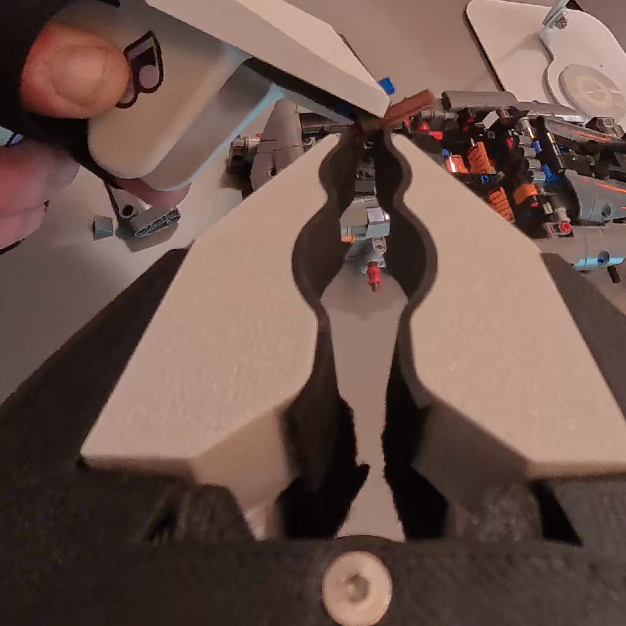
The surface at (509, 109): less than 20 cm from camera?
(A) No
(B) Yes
(A)
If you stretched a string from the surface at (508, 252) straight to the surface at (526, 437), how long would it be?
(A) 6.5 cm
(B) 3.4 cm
(B)
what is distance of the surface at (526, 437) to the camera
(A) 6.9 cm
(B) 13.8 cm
(A)
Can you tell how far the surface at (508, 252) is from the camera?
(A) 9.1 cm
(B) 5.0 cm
(A)
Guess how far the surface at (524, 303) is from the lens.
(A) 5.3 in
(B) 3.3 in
(B)
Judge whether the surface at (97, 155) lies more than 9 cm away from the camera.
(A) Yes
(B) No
(A)
